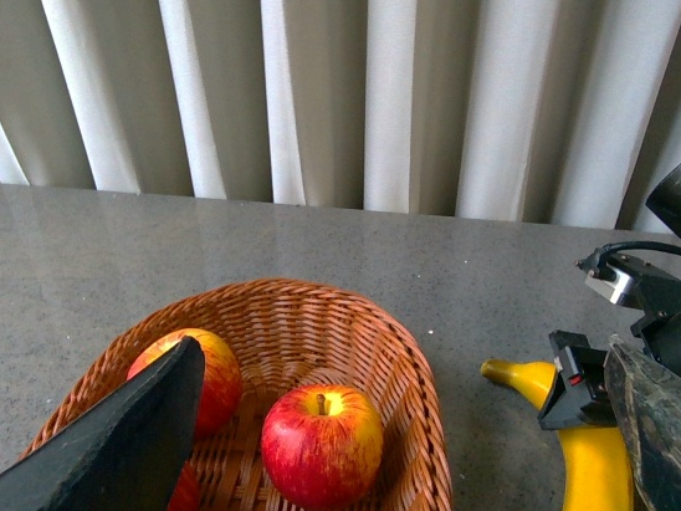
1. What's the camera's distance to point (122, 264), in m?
about 0.574 m
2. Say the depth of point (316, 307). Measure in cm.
about 40.3 cm
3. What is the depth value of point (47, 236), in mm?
about 632 mm
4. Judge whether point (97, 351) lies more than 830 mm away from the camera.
no
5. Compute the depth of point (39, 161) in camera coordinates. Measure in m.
about 0.726 m
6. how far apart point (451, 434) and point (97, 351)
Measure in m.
about 0.316 m
